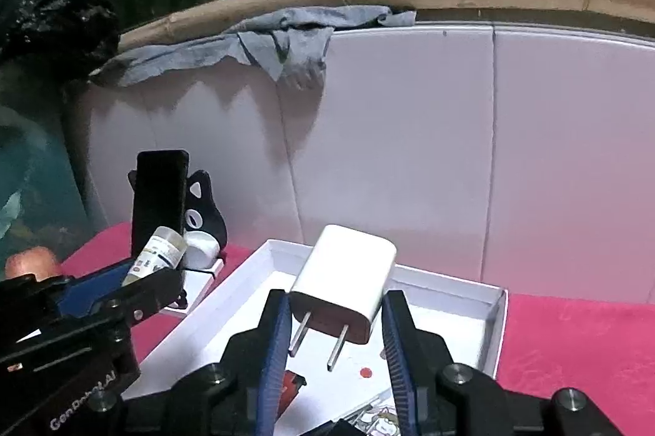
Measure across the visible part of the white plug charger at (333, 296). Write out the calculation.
Actual size ~ 2.7 cm
Edge pixels: (293, 283), (377, 311)
Size in pixels = sqrt((377 - 293)**2 + (311 - 283)**2) = 89 px
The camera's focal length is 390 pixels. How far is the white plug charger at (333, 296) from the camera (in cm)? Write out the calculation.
Depth = focal length * actual size / size in pixels = 390 * 2.7 / 89 = 11.8 cm
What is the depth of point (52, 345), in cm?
10.2
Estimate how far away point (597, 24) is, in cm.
24.7
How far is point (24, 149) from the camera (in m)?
0.400
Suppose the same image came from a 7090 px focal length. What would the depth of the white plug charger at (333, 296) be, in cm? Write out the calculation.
Depth = focal length * actual size / size in pixels = 7090 * 2.7 / 89 = 215.1 cm
